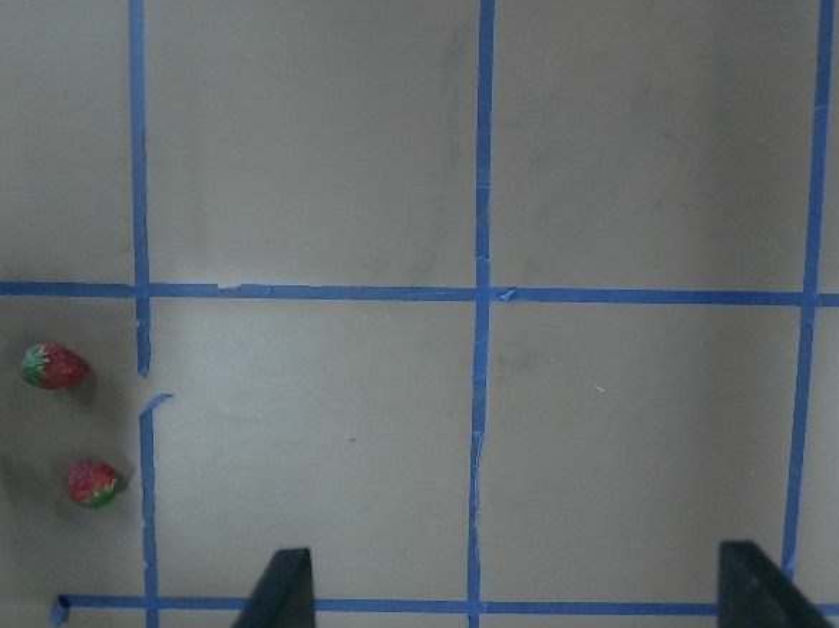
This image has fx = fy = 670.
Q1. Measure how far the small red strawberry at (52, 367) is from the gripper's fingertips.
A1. 41.7 cm

